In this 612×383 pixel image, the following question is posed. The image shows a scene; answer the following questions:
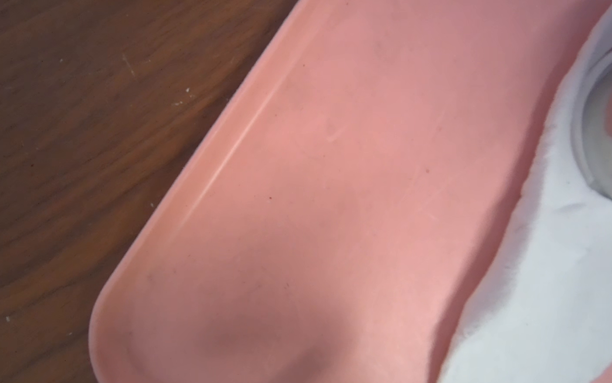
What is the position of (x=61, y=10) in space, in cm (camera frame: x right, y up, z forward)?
(-10.6, 7.3, 12.2)

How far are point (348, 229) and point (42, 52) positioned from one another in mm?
151

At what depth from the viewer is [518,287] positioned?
0.133 m

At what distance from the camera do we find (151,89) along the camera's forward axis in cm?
12.5

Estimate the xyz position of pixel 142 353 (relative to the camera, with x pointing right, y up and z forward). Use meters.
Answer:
(-0.071, -0.066, 0.116)

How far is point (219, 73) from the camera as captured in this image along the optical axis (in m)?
0.128

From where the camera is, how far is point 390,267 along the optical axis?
0.132 meters

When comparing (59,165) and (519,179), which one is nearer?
(59,165)

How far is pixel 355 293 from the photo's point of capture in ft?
0.424

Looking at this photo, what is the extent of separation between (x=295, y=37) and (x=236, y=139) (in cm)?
4.8

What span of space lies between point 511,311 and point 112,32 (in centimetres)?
20.6

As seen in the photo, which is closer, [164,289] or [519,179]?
[164,289]

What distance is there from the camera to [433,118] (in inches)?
5.40

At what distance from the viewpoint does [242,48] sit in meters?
0.130

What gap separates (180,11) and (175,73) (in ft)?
0.082

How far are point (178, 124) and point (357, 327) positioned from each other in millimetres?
114

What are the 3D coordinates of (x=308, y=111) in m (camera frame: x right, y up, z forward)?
(0.000, 0.032, 0.131)

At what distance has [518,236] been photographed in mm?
135

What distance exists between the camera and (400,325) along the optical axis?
0.430ft

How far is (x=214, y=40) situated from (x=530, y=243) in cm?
15.8
